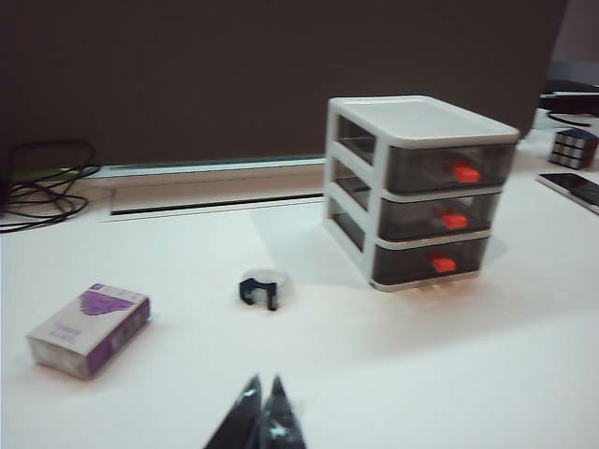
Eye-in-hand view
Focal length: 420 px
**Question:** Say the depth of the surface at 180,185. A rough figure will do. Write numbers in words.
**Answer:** Sixty-three centimetres.

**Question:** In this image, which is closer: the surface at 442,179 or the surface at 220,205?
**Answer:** The surface at 442,179.

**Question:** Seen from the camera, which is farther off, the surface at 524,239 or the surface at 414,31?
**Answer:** The surface at 414,31.

